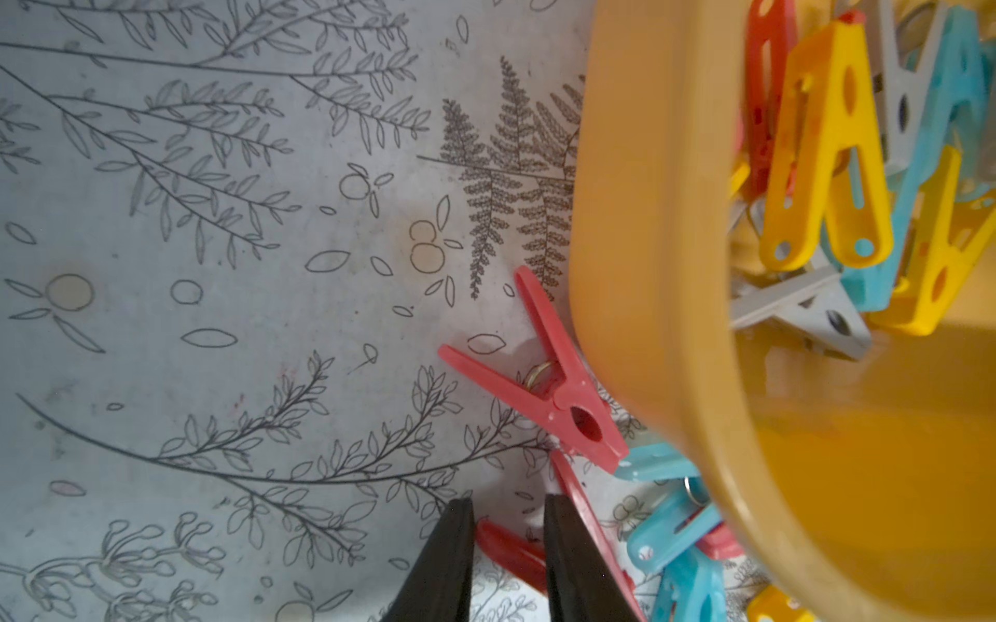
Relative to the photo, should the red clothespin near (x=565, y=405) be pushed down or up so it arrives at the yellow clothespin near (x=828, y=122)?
Up.
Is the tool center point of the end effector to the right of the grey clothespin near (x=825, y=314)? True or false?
False.
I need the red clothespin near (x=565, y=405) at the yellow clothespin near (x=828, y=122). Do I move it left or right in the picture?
Right.
